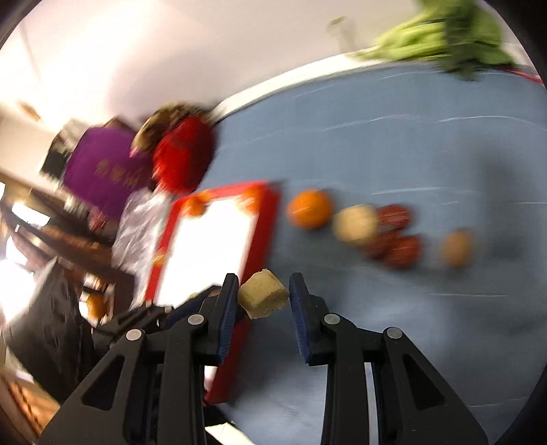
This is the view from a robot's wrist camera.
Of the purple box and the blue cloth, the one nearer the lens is the blue cloth.
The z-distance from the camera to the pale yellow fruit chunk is 111 mm.
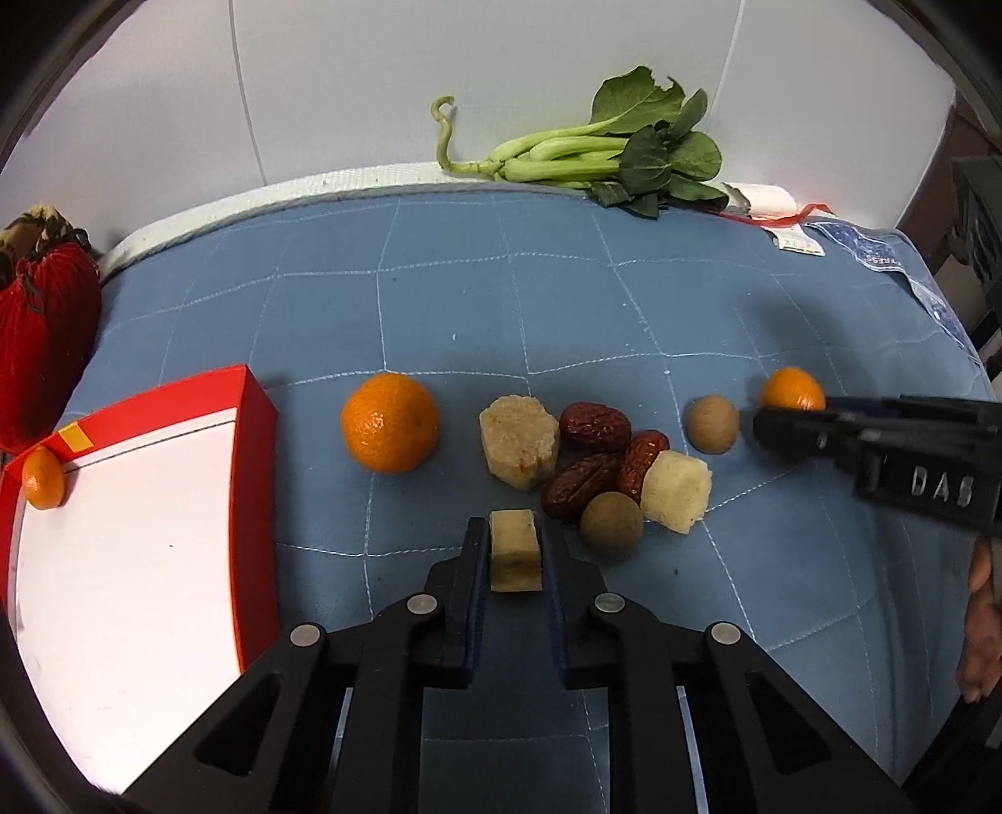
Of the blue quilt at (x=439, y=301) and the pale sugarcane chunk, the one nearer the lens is the pale sugarcane chunk.
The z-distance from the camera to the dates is 130 mm.
